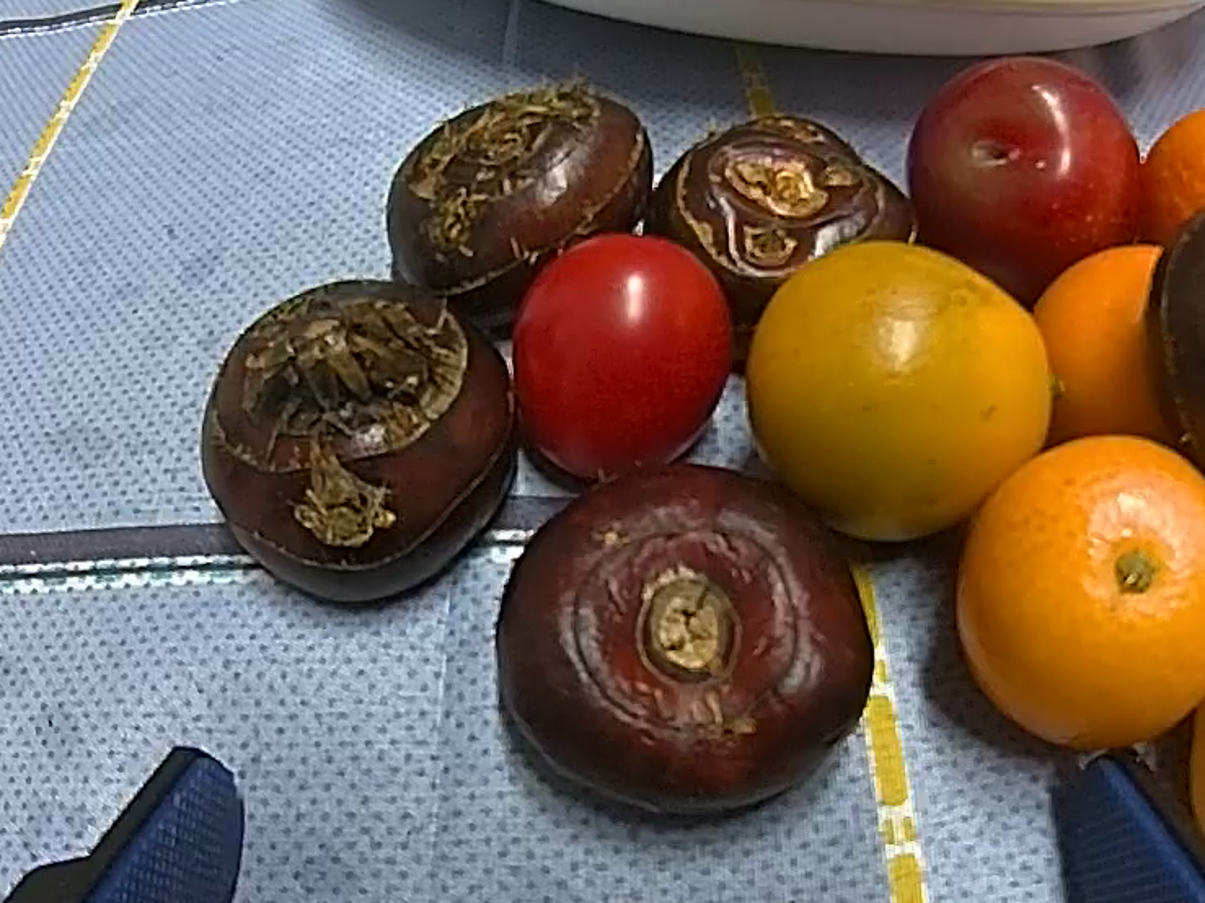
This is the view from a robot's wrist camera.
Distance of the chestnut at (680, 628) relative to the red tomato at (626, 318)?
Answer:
3.9 centimeters.
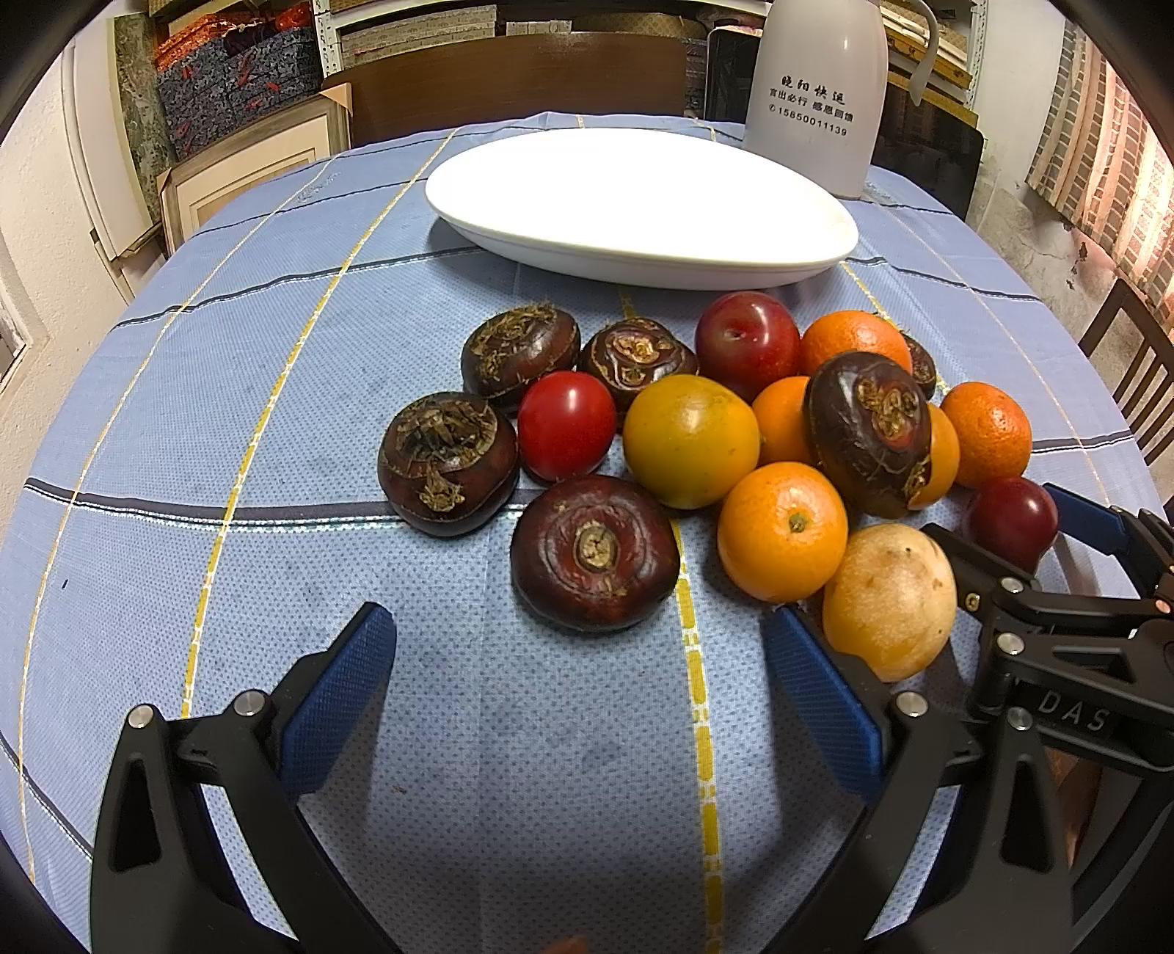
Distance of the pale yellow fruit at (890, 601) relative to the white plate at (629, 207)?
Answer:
26.2 centimeters.
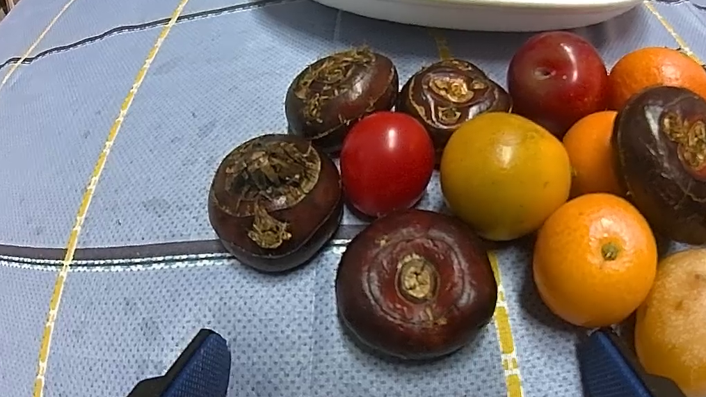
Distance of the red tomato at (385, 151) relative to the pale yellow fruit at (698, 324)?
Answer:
9.7 centimeters.
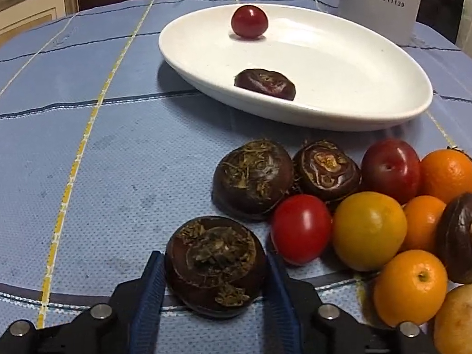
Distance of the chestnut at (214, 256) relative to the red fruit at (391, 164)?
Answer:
10.4 centimeters.
